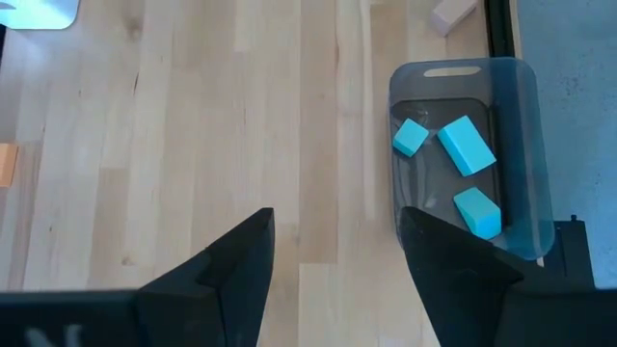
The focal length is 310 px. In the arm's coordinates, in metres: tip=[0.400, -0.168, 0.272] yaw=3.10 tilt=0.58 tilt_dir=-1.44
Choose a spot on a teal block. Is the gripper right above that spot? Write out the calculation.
Teal block: at (468, 149)
Going straight down, the gripper lands at: (342, 237)
Offset right in the picture ≈ 0.143 m
Offset up in the picture ≈ 0.096 m
Picture right, in the arm's axes = (cos(yaw), sin(yaw)) = (cos(3.10), sin(3.10)) = (-0.999, 0.042)
Picture up, in the arm's axes = (-sin(yaw), cos(yaw)) = (-0.042, -0.999)
Move = offset right × picture right + offset up × picture up = 0.143 × (-0.999, 0.042) + 0.096 × (-0.042, -0.999) = (-0.147, -0.090) m
Target = tip + move = (0.400, -0.168) + (-0.147, -0.090) = (0.253, -0.258) m
Distance to move = √((-0.147)² + (-0.090)²) = 0.172 m
Lined up (within 0.02 m)? 0.172 ≥ 0.02, so no
